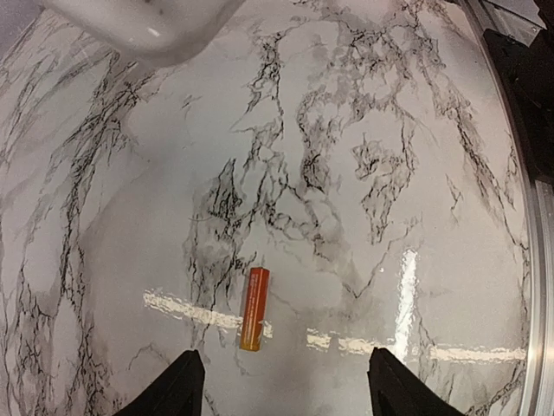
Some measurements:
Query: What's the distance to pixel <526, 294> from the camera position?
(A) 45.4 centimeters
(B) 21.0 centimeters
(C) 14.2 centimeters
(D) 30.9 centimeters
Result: C
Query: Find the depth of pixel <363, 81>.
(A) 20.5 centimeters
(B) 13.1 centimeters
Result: A
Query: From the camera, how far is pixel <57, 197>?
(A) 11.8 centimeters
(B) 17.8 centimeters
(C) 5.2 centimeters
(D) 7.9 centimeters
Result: B
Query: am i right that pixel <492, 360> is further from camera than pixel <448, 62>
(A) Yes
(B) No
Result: B
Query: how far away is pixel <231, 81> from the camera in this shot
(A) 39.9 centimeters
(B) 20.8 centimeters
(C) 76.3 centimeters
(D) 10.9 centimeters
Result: B
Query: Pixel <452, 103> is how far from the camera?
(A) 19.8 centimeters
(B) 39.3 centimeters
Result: A
